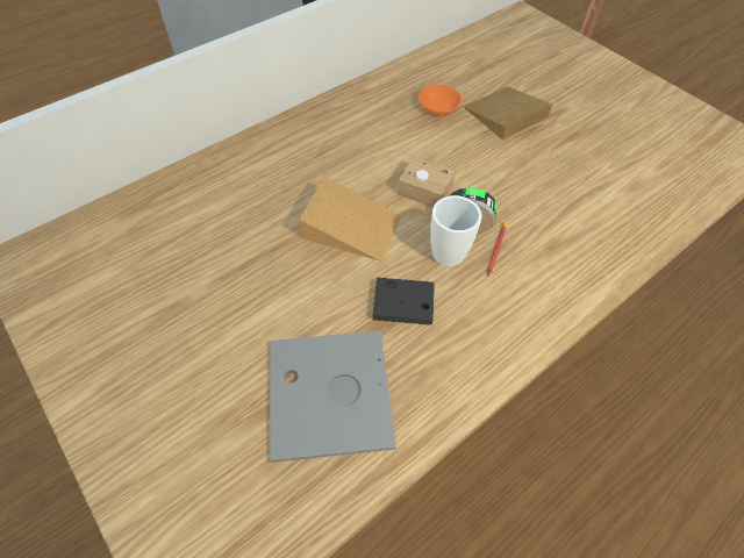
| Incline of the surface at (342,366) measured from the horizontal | 0 deg |
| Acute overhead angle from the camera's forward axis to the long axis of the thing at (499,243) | 20 deg |
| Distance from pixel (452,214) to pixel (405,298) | 16.0 cm |
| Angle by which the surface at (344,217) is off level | 19 deg |
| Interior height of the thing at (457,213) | 9.4 cm |
